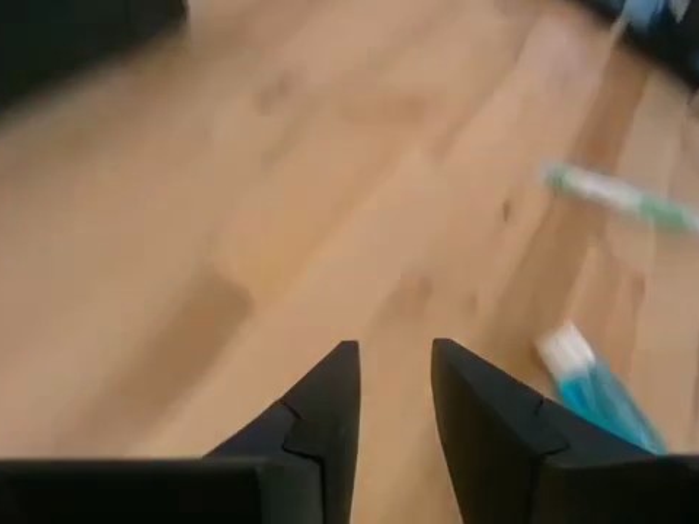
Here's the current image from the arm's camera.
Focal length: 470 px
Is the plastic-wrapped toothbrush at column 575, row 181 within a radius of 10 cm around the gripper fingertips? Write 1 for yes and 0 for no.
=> 0
